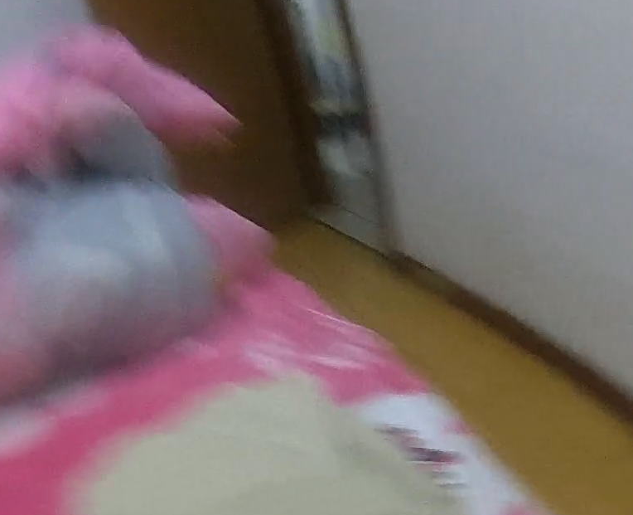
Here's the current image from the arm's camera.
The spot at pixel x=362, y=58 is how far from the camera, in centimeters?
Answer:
186.8cm from the camera.
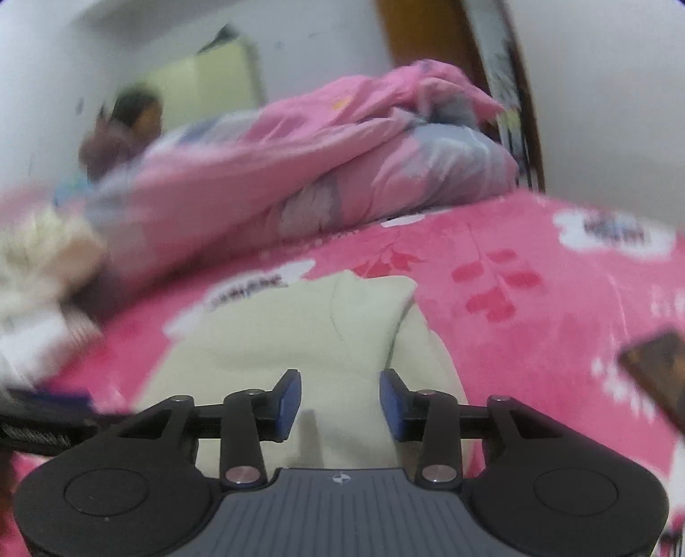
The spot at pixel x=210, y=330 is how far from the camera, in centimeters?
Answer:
29.1cm from the camera.
